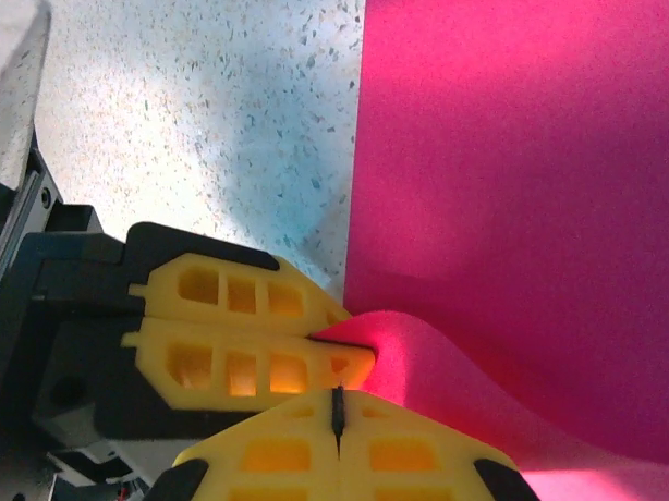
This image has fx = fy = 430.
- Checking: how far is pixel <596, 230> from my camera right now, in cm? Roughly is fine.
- 8 centimeters
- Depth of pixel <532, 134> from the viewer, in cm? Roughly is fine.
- 8 centimeters
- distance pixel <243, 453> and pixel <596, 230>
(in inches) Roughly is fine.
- 3 inches
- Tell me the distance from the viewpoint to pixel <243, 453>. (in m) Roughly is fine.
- 0.07 meters
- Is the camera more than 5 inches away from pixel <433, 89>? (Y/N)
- N
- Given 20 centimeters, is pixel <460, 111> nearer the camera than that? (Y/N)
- Y
